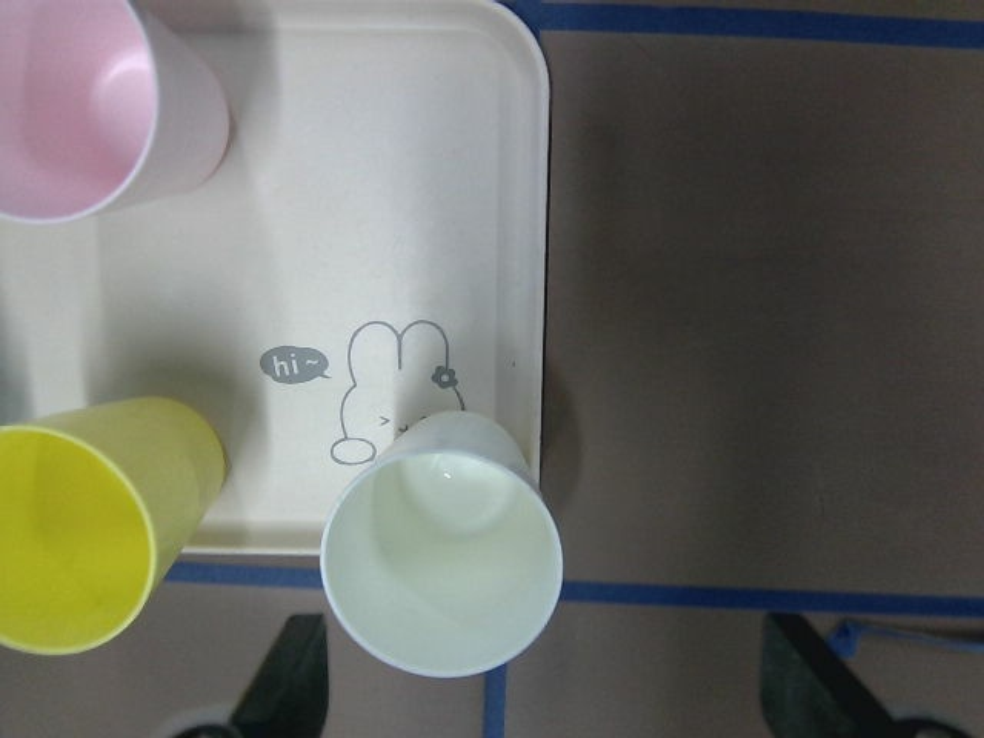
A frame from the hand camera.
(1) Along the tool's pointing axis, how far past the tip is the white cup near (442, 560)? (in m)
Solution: Around 0.130 m
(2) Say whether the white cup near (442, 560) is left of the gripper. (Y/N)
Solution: Y
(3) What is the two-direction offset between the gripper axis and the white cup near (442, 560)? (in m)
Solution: Left 0.036 m, down 0.035 m
